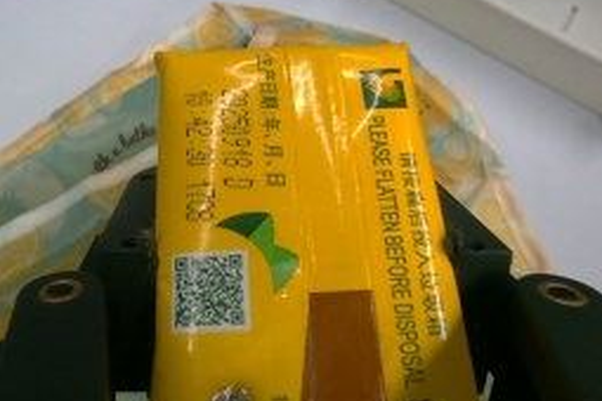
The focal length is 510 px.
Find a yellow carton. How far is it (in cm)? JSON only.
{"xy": [312, 364], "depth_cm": 7.0}
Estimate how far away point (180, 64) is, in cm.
8.7
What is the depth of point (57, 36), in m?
0.273
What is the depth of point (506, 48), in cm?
25.8
